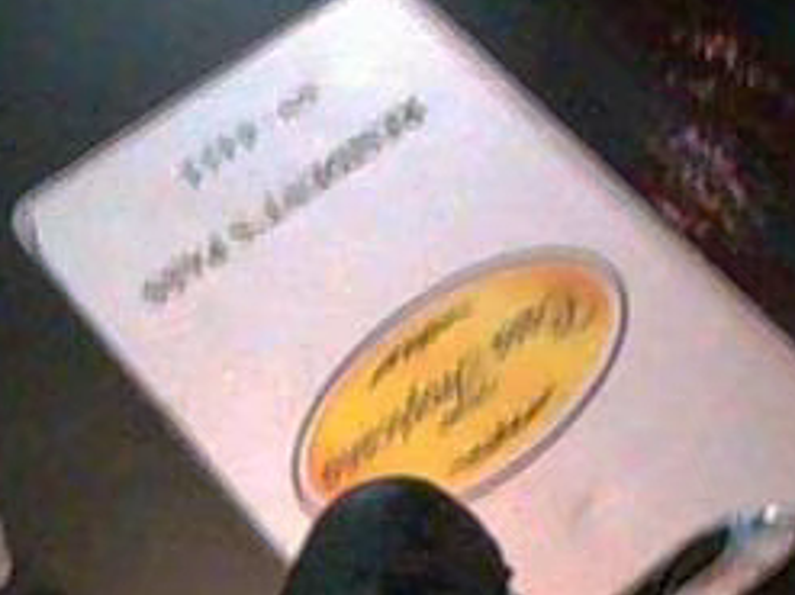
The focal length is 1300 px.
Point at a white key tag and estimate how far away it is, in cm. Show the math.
Location: (426, 336)
Edge pixels: (260, 529), (613, 176)
Apparent span = sqrt((613 - 260)**2 + (529 - 176)**2) = 499 px
Actual span ~ 5.9 cm
Distance from the camera = focal length * actual span / apparent span = 1300 * 5.9 / 499 = 15.4 cm
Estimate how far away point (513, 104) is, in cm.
16.8
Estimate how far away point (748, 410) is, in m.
0.13
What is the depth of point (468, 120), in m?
0.16
